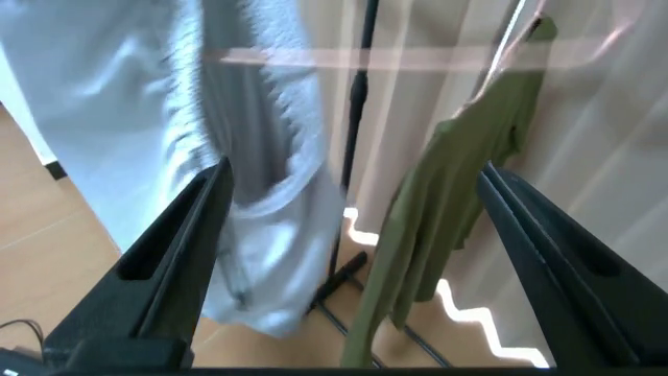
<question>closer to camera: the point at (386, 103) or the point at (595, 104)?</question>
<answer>The point at (595, 104).</answer>
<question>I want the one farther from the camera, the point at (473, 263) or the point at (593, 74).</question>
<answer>The point at (473, 263).</answer>
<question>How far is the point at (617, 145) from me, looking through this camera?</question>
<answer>0.594 m.</answer>
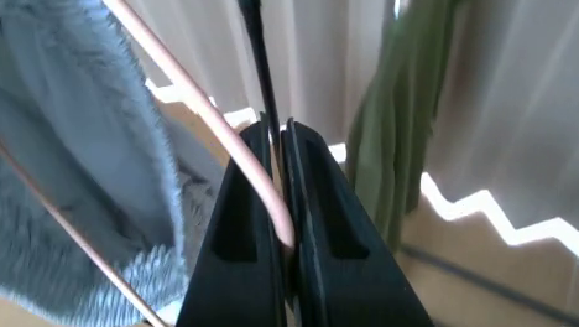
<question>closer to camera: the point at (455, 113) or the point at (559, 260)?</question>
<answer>The point at (455, 113).</answer>
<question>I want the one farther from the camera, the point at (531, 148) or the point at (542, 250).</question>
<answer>The point at (542, 250).</answer>
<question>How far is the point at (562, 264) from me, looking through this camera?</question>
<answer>1.072 m.</answer>
